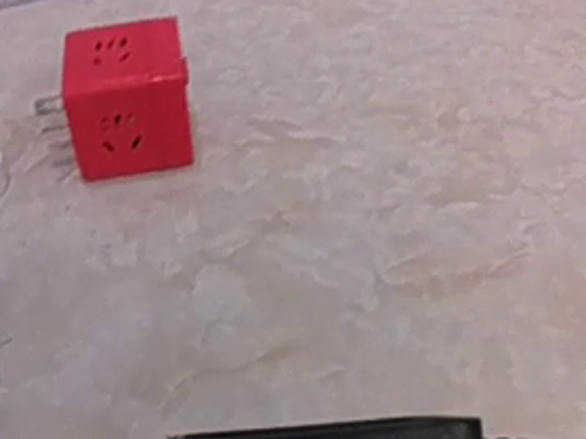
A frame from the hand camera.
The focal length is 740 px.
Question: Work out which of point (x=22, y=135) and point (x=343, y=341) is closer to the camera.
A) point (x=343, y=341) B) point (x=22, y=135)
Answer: A

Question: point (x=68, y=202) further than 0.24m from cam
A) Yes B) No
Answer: A

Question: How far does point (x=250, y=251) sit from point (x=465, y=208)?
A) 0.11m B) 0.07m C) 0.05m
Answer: A

